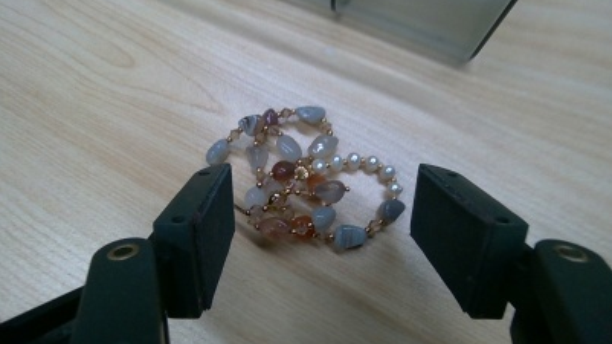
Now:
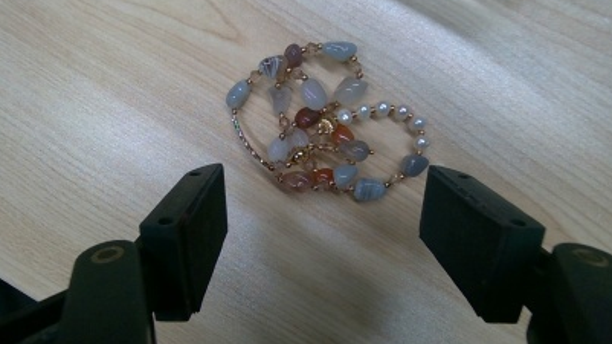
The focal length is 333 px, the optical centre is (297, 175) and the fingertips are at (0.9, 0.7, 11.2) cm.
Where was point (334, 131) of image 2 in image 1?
[309, 178]
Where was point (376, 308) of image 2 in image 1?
out of view
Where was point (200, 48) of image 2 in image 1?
[185, 118]
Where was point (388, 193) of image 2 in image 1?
[369, 242]
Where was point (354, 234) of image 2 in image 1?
[338, 290]
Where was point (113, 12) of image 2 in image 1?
[111, 93]
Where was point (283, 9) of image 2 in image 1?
[260, 88]
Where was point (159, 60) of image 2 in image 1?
[146, 128]
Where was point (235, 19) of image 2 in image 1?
[219, 96]
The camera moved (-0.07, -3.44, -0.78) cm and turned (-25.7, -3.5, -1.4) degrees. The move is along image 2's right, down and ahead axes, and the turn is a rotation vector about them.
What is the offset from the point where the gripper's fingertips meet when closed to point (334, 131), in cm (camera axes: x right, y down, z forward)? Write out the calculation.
Same point in image 1: (309, 178)
Lens distortion: small
With the camera's turn undone = (309, 178) rotated by (25.7, 3.5, 1.4) degrees = (334, 19)
Shift in y = 19 − 131 = -112 px
Pixels from centre = 19 − 175 = -156 px
Depth = (focal length × move down − pixels from centre × move ahead) / shift = (333 × (-3.44) − (-156) × (-0.78)) / (-112) = (-1145.52 − 121.68) / (-112) = -1267.2 / (-112) = 11.3 cm
Right of the camera = (x − centre x) × depth / focal length = (334 − 297) × 11.3 / 333 = 1.3 cm
Down from the camera = (y − centre y) × depth / focal length = (131 − 175) × 11.3 / 333 = -1.5 cm
From the fingertips = (right, down, depth) − fingertips = (1.3, -1.5, 11.3) − (0.9, 0.7, 11.2) = (0.4, -2.2, 0.1) cm
Would the fingertips close on that exact spot? no
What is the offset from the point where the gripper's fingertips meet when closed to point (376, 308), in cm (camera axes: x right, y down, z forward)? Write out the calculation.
Same point in image 1: out of view, so can't triangulate
Estimated depth ≈ 12.4 cm
Right of the camera = (x − centre x) × depth / focal length = (376 − 297) × 12.4 / 333 = 2.9 cm
Down from the camera = (y − centre y) × depth / focal length = (308 − 175) × 12.4 / 333 = 5.0 cm
From the fingertips = (right, down, depth) − fingertips = (2.9, 5.0, 12.4) − (0.9, 0.7, 11.2) = (2.0, 4.3, 1.2) cm
Would the fingertips close on that exact spot? no
